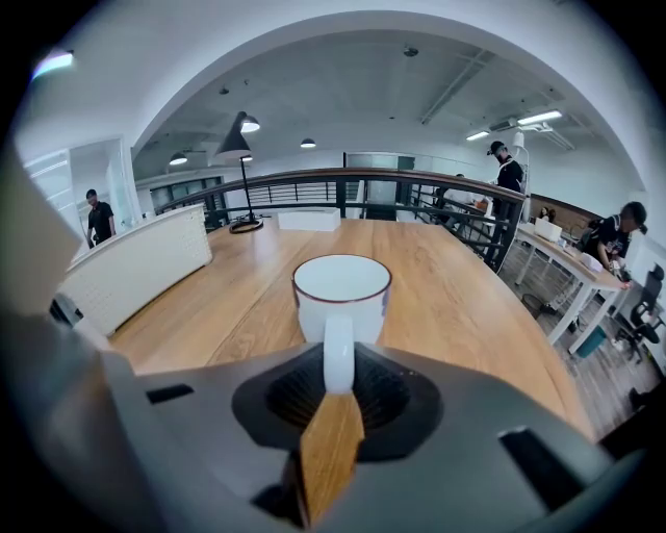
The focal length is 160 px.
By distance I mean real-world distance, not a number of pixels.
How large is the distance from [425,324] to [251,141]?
23.482 feet

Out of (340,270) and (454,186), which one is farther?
(454,186)

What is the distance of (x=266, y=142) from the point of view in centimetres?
454.1

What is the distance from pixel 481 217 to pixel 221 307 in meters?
1.358

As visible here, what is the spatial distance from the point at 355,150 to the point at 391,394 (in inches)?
252.05

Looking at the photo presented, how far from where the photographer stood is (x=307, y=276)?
5.44 inches

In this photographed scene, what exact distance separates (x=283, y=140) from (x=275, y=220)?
19.595 feet

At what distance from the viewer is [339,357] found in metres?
0.090

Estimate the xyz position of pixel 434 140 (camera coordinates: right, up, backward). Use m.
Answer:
(3.174, 4.181, -3.929)

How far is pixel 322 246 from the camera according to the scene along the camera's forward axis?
399 millimetres

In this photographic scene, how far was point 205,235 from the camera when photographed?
1.028ft

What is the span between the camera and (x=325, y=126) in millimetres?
4230

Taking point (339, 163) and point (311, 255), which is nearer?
point (311, 255)

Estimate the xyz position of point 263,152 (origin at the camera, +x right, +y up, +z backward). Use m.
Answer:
(-2.863, 4.274, -4.867)

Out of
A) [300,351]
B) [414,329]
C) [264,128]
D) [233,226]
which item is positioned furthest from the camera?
[264,128]

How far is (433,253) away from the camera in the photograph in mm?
357

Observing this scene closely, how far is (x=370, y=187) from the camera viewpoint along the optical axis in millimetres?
5703

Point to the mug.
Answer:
[340,297]
